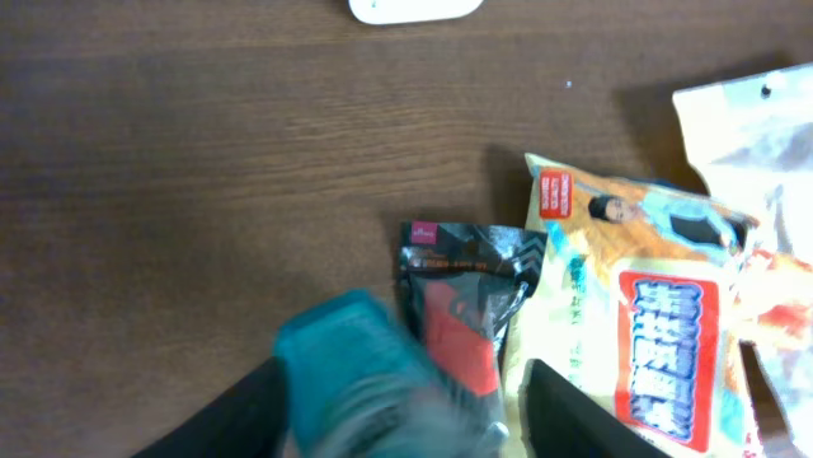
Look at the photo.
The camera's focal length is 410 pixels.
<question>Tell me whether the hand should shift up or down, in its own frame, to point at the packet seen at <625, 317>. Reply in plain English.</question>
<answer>In the tool frame, the vertical direction toward the packet seen at <625, 317> is down.</answer>
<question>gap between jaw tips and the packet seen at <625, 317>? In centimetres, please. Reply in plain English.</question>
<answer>The Euclidean distance from the gripper fingertips to the packet seen at <625, 317> is 16.4 cm.</answer>
